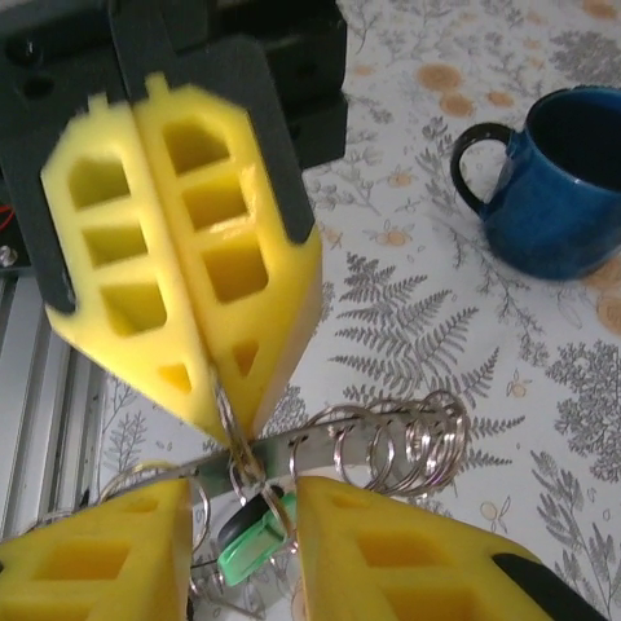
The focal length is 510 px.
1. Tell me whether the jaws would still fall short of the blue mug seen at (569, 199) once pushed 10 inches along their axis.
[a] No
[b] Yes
[a]
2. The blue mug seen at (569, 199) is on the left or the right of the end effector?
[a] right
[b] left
[a]
